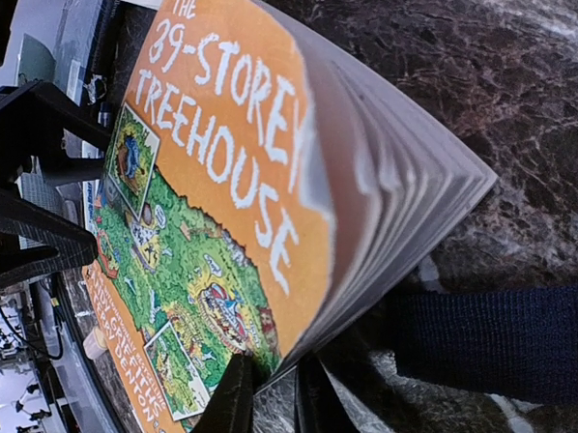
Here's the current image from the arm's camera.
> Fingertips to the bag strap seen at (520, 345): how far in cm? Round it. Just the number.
7
